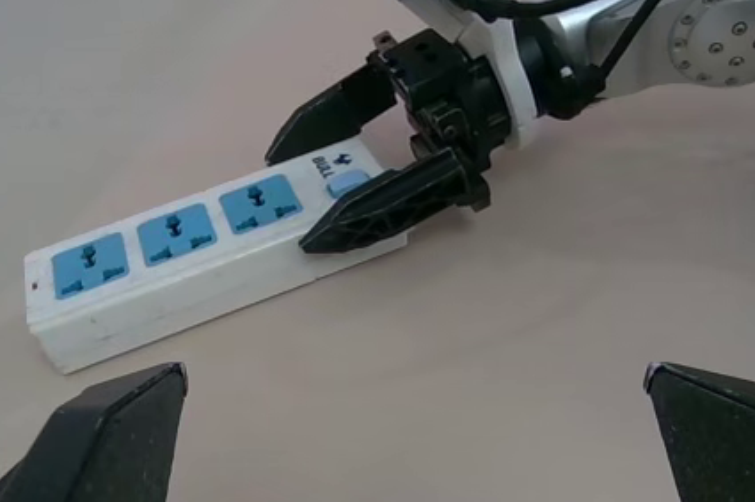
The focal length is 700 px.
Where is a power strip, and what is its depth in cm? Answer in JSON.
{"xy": [109, 290], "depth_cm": 29.7}
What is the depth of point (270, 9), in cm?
50.2
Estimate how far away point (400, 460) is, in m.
0.271
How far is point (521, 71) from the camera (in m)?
0.284
